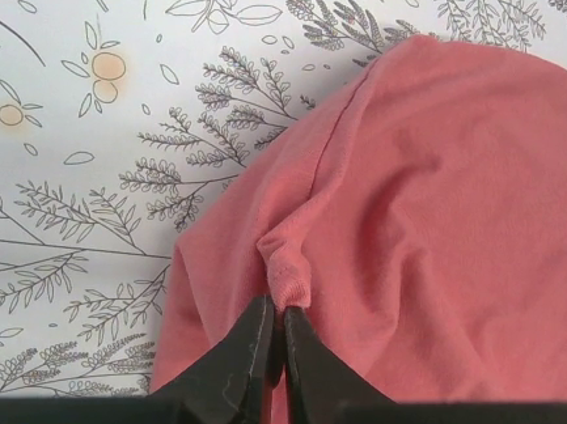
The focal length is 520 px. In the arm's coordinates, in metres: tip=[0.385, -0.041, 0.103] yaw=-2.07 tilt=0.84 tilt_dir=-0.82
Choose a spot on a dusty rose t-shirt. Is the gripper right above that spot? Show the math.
Dusty rose t-shirt: pixel (487, 230)
Where the gripper would land: (213, 273)
Gap right in the picture: about 0.142 m
Gap up in the picture: about 0.017 m
Picture right, in the arm's axes = (cos(yaw), sin(yaw)) = (cos(-2.07), sin(-2.07)) = (-0.479, -0.878)
Picture up, in the arm's axes = (-sin(yaw), cos(yaw)) = (0.878, -0.479)
Move = gap right * picture right + gap up * picture up = 0.142 * (-0.479, -0.878) + 0.017 * (0.878, -0.479) = (-0.053, -0.133) m
Goal = tip + move = (0.385, -0.041) + (-0.053, -0.133) = (0.332, -0.174) m
Length of the move = sqrt((-0.053)^2 + (-0.133)^2) = 0.143 m
Lined up (within 0.02 m)? 0.143 >= 0.02, so no
